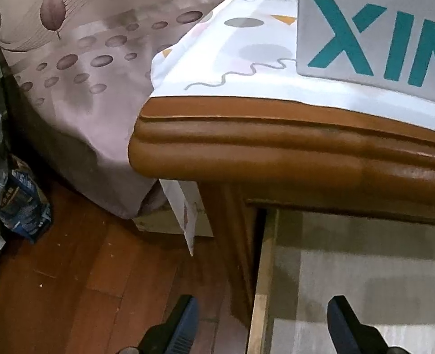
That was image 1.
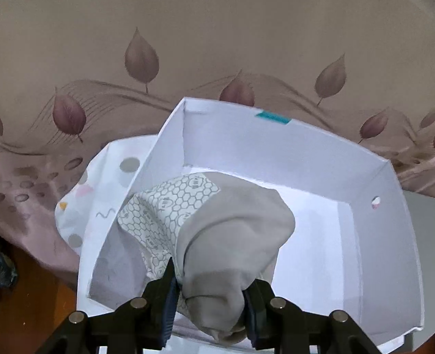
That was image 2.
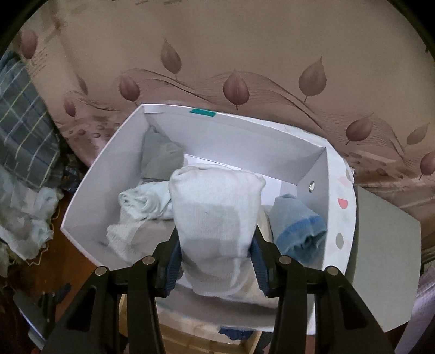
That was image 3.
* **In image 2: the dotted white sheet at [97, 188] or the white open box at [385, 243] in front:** The white open box.
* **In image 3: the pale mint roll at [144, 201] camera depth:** 0.21 m.
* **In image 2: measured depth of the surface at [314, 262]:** 0.24 m.
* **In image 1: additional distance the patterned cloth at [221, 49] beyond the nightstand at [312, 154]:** 0.06 m.
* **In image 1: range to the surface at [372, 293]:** 0.24 m.
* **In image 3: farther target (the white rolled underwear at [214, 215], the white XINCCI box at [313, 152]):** The white XINCCI box.
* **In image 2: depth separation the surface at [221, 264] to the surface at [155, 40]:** 0.15 m.
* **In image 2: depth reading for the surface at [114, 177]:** 0.28 m.
